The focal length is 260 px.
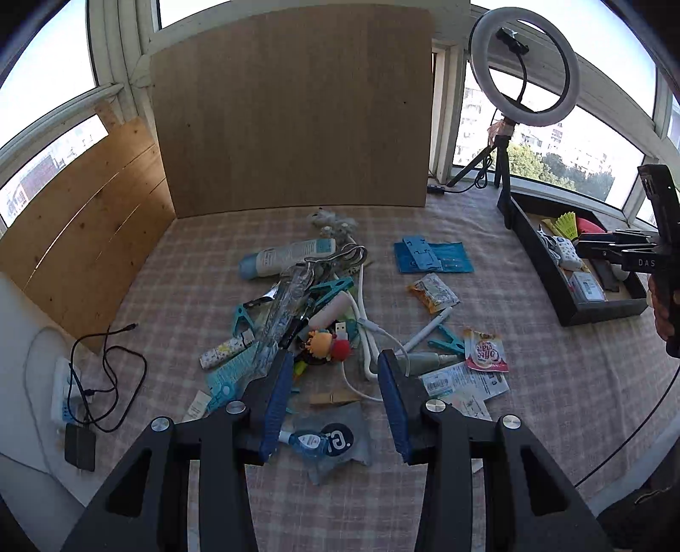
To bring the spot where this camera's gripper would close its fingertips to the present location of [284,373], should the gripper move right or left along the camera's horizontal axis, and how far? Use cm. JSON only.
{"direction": "left", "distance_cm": 2.1}

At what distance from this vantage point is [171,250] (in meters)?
0.441

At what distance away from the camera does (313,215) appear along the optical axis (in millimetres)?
417

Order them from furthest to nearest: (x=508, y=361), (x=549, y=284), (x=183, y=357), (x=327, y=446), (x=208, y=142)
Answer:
1. (x=208, y=142)
2. (x=549, y=284)
3. (x=183, y=357)
4. (x=508, y=361)
5. (x=327, y=446)

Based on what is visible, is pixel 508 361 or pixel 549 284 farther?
pixel 549 284

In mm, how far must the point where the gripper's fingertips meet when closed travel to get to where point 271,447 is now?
64

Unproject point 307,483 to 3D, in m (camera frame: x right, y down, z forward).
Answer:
(-0.029, 0.196, 0.208)

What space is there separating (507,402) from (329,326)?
0.772ft

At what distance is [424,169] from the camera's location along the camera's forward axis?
43.0 centimetres

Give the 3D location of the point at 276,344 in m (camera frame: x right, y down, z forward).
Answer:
(-0.063, 0.059, 0.267)

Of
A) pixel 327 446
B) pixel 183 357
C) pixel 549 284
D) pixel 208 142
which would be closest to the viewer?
pixel 327 446

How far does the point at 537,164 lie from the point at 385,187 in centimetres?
49.8

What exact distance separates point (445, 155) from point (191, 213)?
0.578m

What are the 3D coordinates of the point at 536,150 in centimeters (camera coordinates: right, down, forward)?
(54.4, -37.4, 47.6)

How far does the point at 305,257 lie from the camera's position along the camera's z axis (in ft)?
1.109

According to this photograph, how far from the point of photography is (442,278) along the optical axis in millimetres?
364

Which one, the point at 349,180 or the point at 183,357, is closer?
the point at 183,357

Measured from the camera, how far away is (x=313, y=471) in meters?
0.213

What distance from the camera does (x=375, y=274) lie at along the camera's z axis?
1.226 ft

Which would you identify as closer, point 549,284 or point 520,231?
point 549,284

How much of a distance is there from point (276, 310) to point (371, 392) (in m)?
0.144

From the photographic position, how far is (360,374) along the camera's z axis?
283 mm

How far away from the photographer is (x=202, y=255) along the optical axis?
0.424 meters

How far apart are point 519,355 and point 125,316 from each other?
24.17 inches

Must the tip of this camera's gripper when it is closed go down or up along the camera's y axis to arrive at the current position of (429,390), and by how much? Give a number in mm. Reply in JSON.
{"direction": "down", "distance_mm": 78}

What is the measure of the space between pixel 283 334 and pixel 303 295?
0.182 ft

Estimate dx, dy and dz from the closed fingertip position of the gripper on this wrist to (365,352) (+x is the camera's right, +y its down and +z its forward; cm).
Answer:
(3.1, 3.2, 13.5)
